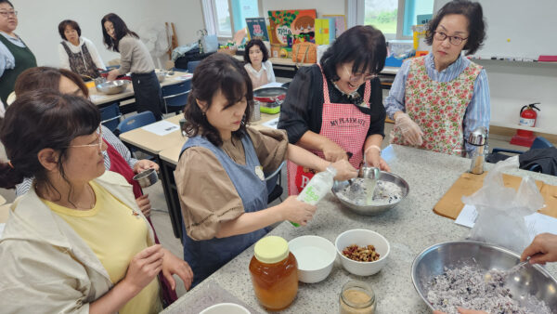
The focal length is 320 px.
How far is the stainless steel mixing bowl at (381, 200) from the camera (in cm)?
133.2
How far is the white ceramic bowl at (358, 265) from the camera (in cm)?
106.8
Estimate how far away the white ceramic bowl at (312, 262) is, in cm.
106.3
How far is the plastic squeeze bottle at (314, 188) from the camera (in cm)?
106.9
